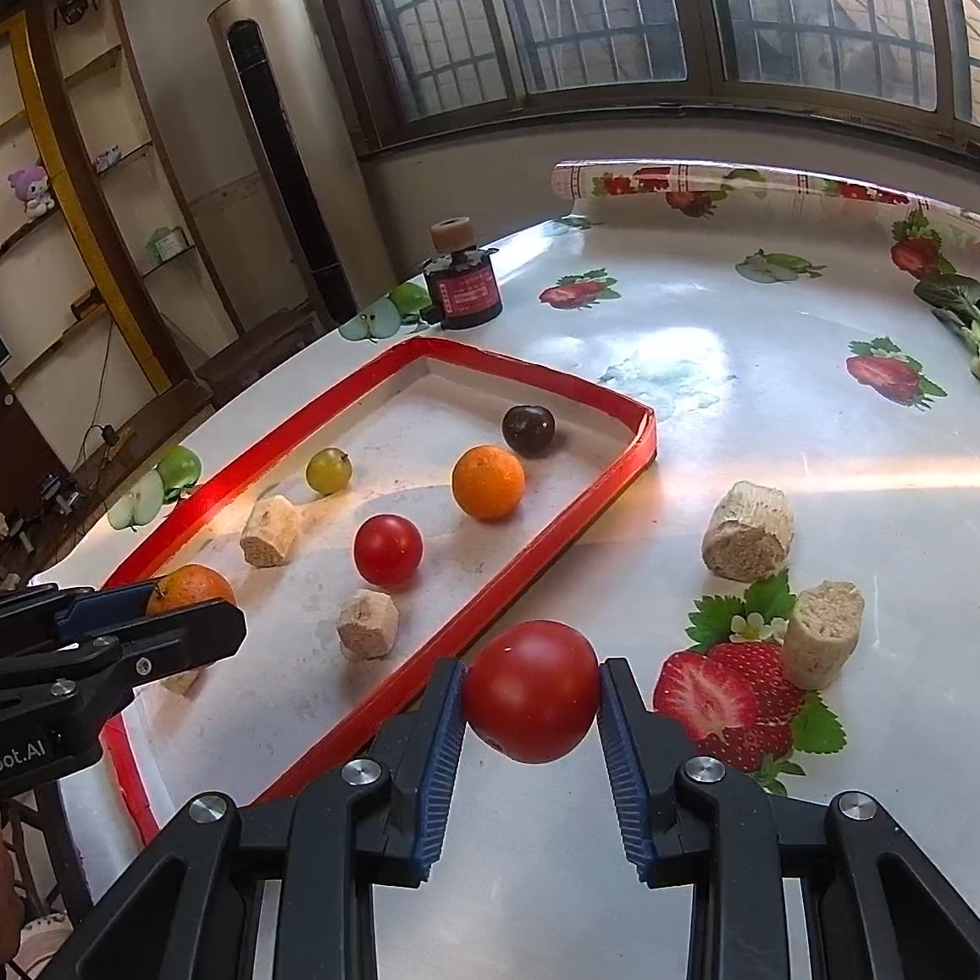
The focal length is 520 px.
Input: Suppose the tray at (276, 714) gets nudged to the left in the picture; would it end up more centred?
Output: no
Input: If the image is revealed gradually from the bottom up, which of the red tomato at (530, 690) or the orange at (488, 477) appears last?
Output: the orange
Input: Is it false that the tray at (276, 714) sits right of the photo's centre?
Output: yes
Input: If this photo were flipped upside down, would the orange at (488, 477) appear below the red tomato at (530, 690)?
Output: yes
